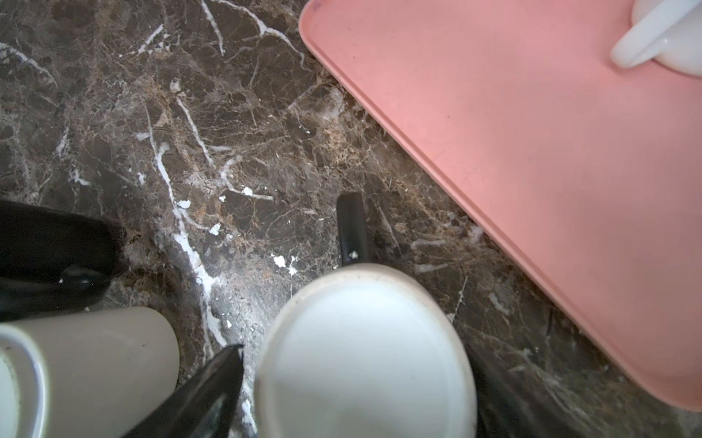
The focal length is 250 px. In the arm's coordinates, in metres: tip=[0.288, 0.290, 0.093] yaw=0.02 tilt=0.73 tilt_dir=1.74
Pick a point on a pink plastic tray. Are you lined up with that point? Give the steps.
Pink plastic tray: at (557, 142)
Where the gripper would land, going straight down: (348, 356)
Gap right in the picture: about 0.144 m
Gap up in the picture: about 0.118 m
Picture right, in the arm's axes = (cos(yaw), sin(yaw)) = (cos(0.02), sin(0.02)) = (1.000, 0.020)
Picture up, in the arm's axes = (-sin(yaw), cos(yaw)) = (-0.020, 1.000)
Move = gap right * picture right + gap up * picture up = 0.144 * (1.000, 0.020) + 0.118 * (-0.020, 1.000) = (0.142, 0.121) m
Goal = tip + move = (0.288, 0.290) + (0.142, 0.121) = (0.430, 0.411) m
Length of the move = sqrt(0.142^2 + 0.121^2) = 0.187 m
Lined up (within 0.02 m)? 0.187 >= 0.02, so no
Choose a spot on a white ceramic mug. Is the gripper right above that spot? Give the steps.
White ceramic mug: at (89, 368)
Where the gripper would land, going straight down: (348, 356)
Gap right in the picture: about -0.144 m
Gap up in the picture: about -0.016 m
Picture right, in the arm's axes = (cos(yaw), sin(yaw)) = (cos(0.02), sin(0.02)) = (1.000, 0.020)
Picture up, in the arm's axes = (-sin(yaw), cos(yaw)) = (-0.020, 1.000)
Move = gap right * picture right + gap up * picture up = -0.144 * (1.000, 0.020) + (-0.016) * (-0.020, 1.000) = (-0.144, -0.019) m
Goal = tip + move = (0.288, 0.290) + (-0.144, -0.019) = (0.144, 0.271) m
Length of the move = sqrt((-0.144)^2 + (-0.019)^2) = 0.145 m
Lined up (within 0.02 m)? 0.145 >= 0.02, so no
